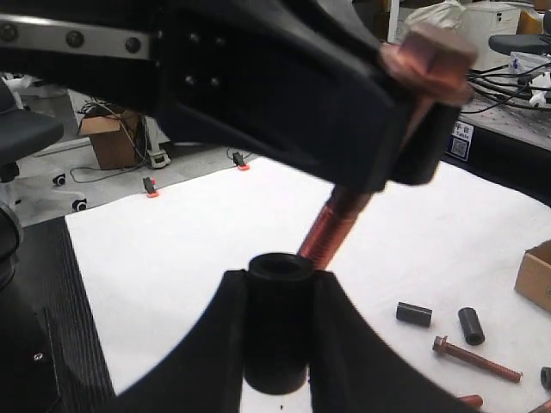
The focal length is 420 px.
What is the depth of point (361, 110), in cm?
11.9
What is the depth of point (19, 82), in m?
2.250
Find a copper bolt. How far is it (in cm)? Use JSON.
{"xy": [442, 348], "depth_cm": 40.0}
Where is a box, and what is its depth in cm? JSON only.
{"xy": [115, 152], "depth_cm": 255.6}
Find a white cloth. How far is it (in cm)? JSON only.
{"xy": [441, 245], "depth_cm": 55.1}
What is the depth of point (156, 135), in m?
2.548
